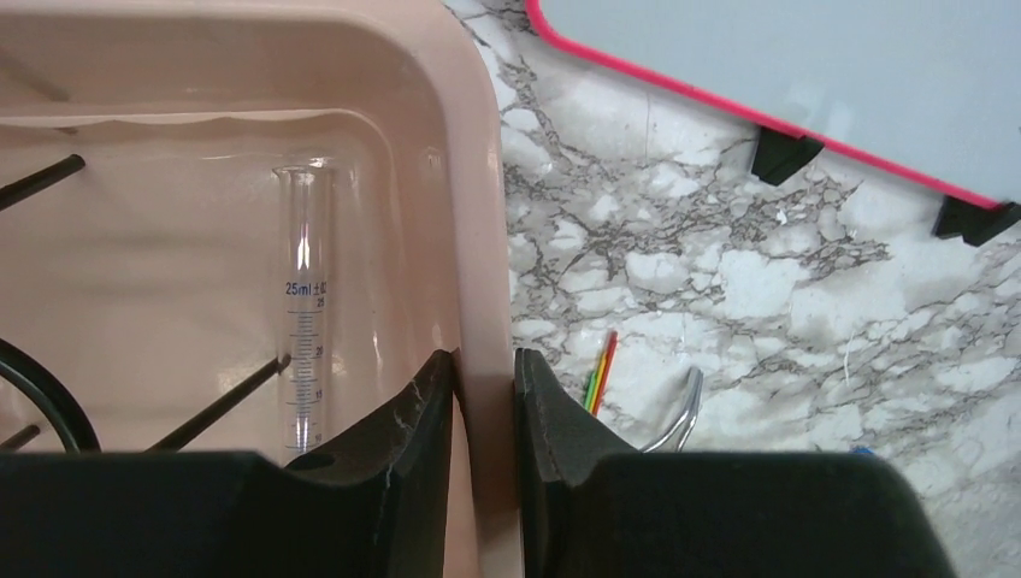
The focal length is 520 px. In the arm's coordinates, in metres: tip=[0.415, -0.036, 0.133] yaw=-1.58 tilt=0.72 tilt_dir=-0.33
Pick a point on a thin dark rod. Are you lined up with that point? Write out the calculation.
Thin dark rod: at (62, 169)
Spot straight below the gripper: (435, 290)
Gap right in the image ≈ -0.145 m
Gap up in the image ≈ 0.057 m
Image right, in the arm's axes = (cos(yaw), sin(yaw)) = (cos(-1.58), sin(-1.58)) = (-0.009, -1.000)
Image up, in the arm's axes = (-sin(yaw), cos(yaw)) = (1.000, -0.009)
Move = gap right × image right + gap up × image up = -0.145 × (-0.009, -1.000) + 0.057 × (1.000, -0.009) = (0.058, 0.144) m
New position = tip + move = (0.415, -0.036) + (0.058, 0.144) = (0.473, 0.108) m
Length of the move = √(0.058² + 0.144²) = 0.155 m
Lined up (within 0.02 m)? 0.155 ≥ 0.02, so no
